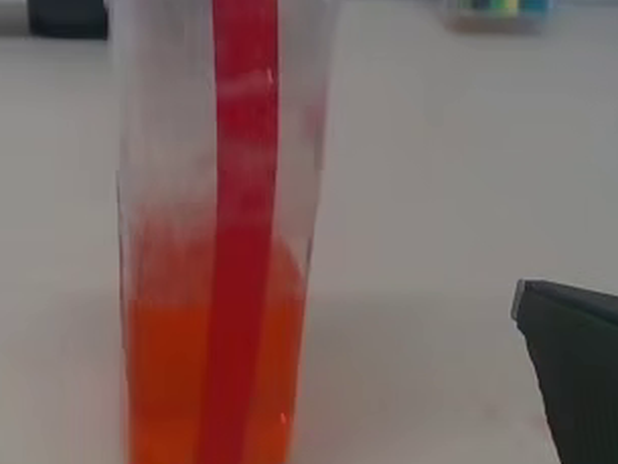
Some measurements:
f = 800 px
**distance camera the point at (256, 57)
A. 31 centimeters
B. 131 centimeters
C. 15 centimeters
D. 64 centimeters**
C

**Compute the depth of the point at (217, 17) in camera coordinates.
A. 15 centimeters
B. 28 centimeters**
A

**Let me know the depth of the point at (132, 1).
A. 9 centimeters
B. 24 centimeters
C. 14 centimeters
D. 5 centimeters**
C

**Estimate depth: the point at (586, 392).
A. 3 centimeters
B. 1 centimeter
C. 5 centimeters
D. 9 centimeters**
D

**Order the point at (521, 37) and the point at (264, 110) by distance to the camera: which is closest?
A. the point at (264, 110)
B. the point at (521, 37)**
A

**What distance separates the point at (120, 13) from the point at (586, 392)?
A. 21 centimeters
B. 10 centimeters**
B

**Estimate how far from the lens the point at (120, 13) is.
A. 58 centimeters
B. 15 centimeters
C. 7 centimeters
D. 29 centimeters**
B

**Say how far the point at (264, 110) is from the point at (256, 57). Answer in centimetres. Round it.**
1 centimeter

